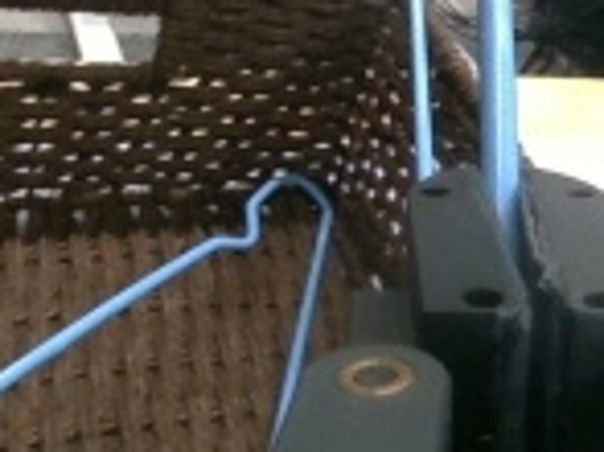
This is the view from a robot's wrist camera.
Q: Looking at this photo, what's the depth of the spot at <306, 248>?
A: The depth is 40 cm.
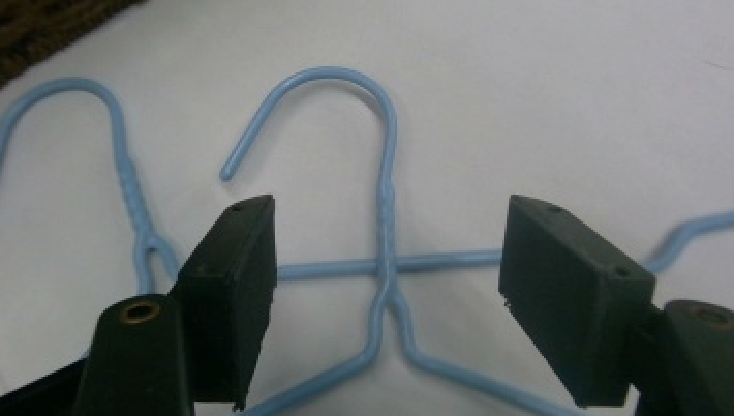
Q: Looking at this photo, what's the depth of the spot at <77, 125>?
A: The depth is 16 cm.
